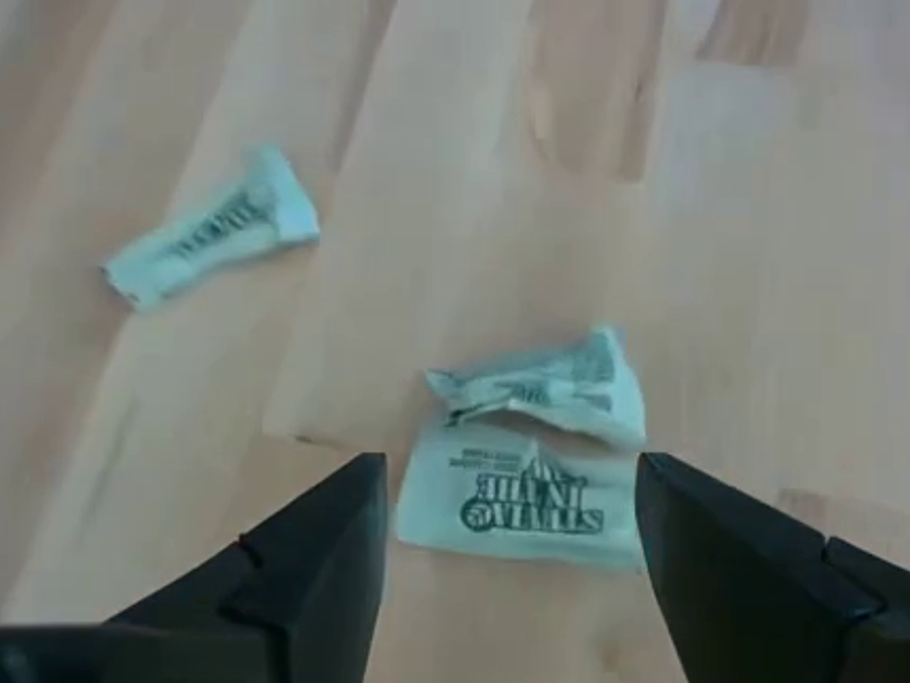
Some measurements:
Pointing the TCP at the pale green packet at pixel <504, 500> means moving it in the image down.
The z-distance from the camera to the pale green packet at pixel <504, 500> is 16.5 centimeters.
